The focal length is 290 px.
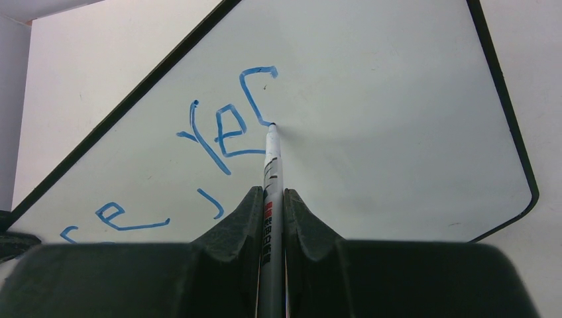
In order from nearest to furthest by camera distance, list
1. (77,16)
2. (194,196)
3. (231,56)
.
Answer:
(231,56)
(194,196)
(77,16)

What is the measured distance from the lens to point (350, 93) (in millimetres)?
167

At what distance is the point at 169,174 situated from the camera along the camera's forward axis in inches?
7.25

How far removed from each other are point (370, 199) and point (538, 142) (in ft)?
0.656

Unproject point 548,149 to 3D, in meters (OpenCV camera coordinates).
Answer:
(0.262, -0.009, 0.276)

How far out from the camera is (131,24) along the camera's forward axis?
0.519m

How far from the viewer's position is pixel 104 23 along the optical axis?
1.800ft

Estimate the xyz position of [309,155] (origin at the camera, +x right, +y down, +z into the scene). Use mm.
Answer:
(20, -2, 189)

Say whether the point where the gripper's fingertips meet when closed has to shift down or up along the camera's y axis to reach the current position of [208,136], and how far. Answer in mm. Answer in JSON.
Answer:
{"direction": "up", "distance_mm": 32}

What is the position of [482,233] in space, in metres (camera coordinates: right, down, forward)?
(0.197, 0.072, 0.275)

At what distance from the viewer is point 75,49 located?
577mm

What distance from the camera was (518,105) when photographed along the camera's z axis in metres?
0.289

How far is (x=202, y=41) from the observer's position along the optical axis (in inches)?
5.59

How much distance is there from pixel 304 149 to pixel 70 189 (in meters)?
0.151

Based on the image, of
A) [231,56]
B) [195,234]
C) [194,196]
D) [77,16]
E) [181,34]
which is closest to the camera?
[231,56]

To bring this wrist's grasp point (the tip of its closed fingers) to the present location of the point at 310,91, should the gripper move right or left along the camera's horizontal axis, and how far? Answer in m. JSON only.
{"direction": "right", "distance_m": 0.021}

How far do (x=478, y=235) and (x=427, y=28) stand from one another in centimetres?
22.4

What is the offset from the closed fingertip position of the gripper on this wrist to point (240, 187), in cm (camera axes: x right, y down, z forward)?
(-2.3, 0.2, 4.8)

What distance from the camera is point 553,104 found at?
0.911 feet

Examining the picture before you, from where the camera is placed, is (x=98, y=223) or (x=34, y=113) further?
(x=34, y=113)

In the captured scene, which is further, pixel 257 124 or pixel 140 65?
pixel 140 65

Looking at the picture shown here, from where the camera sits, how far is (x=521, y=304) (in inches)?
1.14

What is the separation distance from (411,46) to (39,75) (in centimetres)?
76.4

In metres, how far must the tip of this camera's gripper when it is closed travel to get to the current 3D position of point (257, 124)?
0.046

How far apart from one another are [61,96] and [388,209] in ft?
2.160

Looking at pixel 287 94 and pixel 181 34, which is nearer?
pixel 287 94

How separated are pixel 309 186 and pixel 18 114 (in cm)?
78.8
